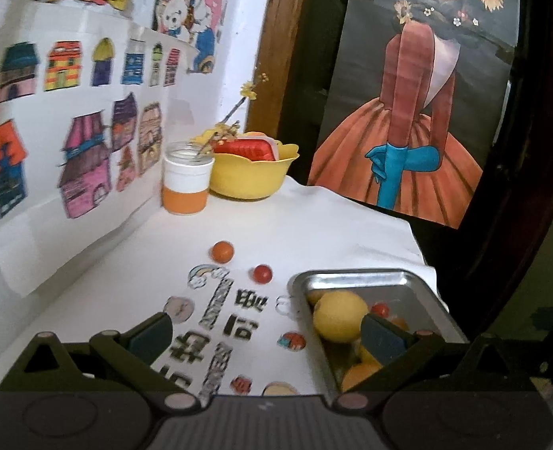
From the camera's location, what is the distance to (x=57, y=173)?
0.228 meters

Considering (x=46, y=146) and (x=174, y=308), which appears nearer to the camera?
(x=46, y=146)

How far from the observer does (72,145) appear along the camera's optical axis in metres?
0.237

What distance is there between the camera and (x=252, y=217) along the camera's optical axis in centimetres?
52.3

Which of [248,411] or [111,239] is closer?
[248,411]

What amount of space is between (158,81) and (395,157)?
75.2 centimetres

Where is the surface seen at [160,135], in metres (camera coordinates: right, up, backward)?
(-0.180, 0.142, -0.423)

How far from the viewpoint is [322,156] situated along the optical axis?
91.5 cm

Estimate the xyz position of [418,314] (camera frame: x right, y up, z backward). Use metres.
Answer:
(0.194, -0.118, -0.355)

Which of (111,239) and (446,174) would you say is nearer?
(111,239)

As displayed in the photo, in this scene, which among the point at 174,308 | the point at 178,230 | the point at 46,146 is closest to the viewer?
the point at 46,146

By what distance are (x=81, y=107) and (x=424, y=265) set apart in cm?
56.1

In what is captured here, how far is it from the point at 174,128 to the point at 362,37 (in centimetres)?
63.6

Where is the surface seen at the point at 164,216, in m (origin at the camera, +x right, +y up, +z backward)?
(-0.186, 0.016, -0.465)

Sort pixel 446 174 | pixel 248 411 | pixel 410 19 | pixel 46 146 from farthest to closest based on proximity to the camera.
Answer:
pixel 446 174
pixel 410 19
pixel 46 146
pixel 248 411

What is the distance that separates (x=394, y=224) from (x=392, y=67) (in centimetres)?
49.9

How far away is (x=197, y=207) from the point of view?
48.7 cm

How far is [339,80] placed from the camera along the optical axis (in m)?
0.797

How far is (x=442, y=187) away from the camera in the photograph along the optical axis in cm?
89.9

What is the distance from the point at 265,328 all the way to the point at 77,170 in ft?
0.870

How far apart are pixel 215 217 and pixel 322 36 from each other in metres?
0.645

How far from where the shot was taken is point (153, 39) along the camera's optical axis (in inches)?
12.42

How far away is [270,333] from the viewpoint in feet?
0.980
